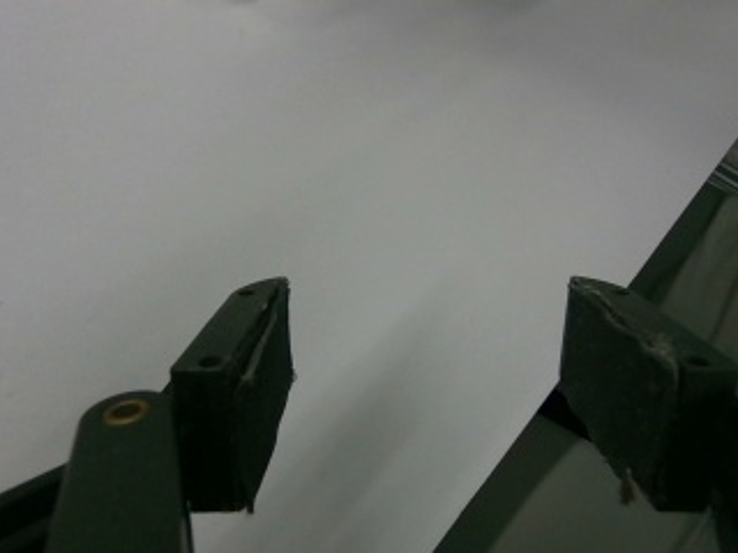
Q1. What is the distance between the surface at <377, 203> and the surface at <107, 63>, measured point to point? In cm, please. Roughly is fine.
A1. 14 cm

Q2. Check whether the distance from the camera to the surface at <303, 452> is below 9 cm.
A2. nope

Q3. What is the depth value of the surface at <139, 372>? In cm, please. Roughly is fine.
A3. 15 cm

